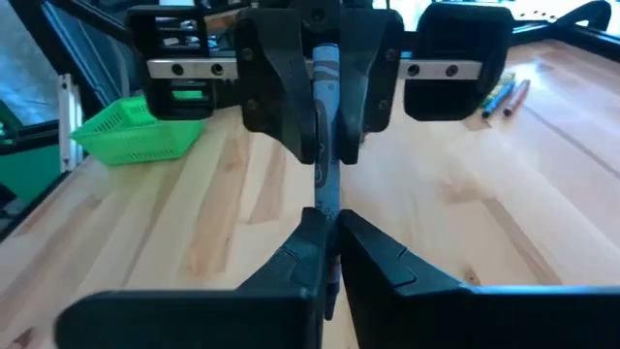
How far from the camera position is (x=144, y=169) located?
0.412 metres

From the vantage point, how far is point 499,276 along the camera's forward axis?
0.647ft

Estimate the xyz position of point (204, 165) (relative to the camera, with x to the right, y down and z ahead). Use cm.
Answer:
(-12.7, -1.1, 38.8)

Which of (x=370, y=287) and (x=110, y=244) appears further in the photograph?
(x=110, y=244)

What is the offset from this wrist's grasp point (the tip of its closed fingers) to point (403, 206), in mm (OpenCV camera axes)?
(69, 9, 153)

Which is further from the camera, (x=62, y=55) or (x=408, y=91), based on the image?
(x=62, y=55)

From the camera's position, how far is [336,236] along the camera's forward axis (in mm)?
99

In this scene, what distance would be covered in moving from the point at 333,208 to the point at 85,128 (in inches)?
17.88

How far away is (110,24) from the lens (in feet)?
1.578

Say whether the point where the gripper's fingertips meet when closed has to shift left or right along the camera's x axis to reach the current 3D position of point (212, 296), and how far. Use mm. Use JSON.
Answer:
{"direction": "left", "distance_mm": 21}

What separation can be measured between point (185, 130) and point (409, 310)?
0.417 meters

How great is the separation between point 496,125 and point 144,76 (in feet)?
1.063

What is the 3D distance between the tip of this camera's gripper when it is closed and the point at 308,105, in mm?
43

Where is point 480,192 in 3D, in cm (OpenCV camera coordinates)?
(14.1, 1.5, 25.6)

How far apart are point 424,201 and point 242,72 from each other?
0.613ft

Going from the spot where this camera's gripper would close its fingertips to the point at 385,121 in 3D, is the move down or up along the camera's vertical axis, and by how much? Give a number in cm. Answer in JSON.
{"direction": "up", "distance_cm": 4.5}

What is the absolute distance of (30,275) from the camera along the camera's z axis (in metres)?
0.291

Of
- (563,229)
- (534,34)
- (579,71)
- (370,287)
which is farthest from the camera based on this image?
(534,34)

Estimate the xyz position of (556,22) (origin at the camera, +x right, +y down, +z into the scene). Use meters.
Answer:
(0.364, -0.222, 0.456)

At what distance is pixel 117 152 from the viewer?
412mm

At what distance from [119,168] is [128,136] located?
0.066 metres

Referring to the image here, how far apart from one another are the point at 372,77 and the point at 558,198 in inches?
7.62

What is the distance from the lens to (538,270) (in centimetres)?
19.5

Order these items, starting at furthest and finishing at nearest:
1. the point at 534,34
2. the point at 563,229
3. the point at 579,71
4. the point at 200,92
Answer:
the point at 534,34
the point at 579,71
the point at 563,229
the point at 200,92

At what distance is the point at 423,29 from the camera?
0.511 feet

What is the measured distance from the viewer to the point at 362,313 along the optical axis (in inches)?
3.10
